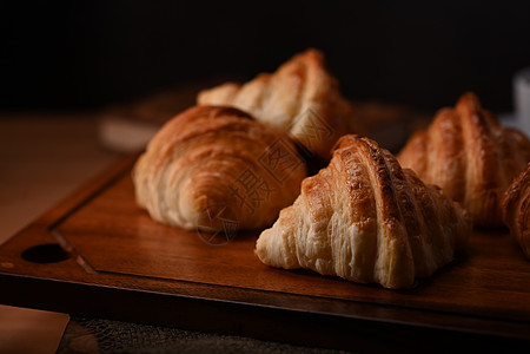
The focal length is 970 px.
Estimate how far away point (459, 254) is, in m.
0.575
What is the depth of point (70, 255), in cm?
59.1
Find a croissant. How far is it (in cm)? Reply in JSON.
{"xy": [366, 222], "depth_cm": 52.5}
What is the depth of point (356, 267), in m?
0.529
